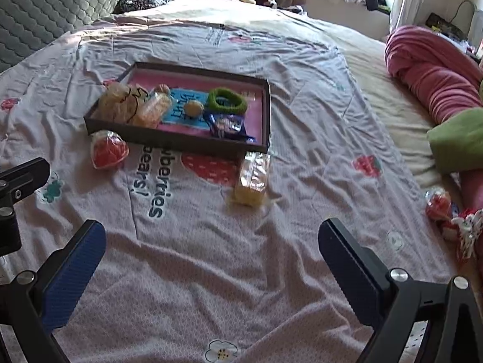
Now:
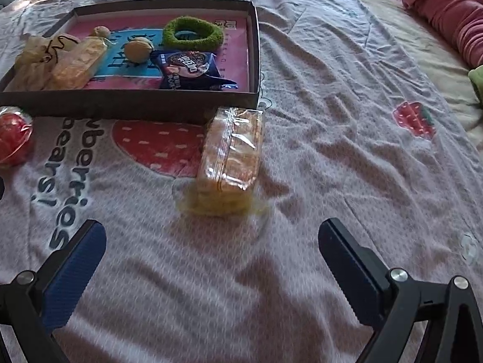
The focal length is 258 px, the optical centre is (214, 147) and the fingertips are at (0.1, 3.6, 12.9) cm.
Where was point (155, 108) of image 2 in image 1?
[207, 148]
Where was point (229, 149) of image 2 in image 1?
[253, 173]
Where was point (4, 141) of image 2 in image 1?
[113, 153]
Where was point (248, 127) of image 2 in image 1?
[262, 163]
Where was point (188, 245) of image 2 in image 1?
[231, 216]
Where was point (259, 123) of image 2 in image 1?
[268, 162]
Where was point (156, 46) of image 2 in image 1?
[202, 106]
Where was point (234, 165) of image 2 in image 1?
[255, 180]
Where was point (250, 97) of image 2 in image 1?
[263, 148]
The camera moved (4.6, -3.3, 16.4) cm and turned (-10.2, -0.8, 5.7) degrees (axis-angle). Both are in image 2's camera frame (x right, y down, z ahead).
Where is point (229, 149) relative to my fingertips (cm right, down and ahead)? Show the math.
In image 1: (253, 173)
Lens distortion: small
With the camera's turn undone = (253, 173) rotated by (10.2, 0.8, -5.7) degrees = (257, 123)
Disparity in x = 257 − 229 = 28 px
Pixels from centre = 257 − 214 = 43 px
Depth = (focal length × move right − pixels from centre × move ahead) ÷ disparity = (258 × 4.6 − 43 × 16.4) ÷ 28 = (1186.8 − 705.2) ÷ 28 = 481.6 ÷ 28 = 17.2 cm
Right of the camera = (x − centre x) × depth ÷ focal length = (229 − 214) × 17.2 ÷ 258 = 1.0 cm
Down from the camera = (y − centre y) × depth ÷ focal length = (149 − 147) × 17.2 ÷ 258 = 0.1 cm
From the fingertips = (right, down, depth) − fingertips = (1.0, 0.1, 17.2) − (0.1, 3.6, 12.9) = (0.9, -3.5, 4.3) cm
If I closed now, would that point be between the fingertips? no
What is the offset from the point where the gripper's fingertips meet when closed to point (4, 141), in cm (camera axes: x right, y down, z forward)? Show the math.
In image 1: (113, 153)
Lens distortion: too large to triangulate
Estimated depth ≈ 16.6 cm
Right of the camera ≈ -17.9 cm
Down from the camera ≈ -0.5 cm
From the fingertips = (right, down, depth) − fingertips = (-17.9, -0.5, 16.6) − (0.1, 3.6, 12.9) = (-18.0, -4.1, 3.7) cm
If I closed now, would that point be between the fingertips? no
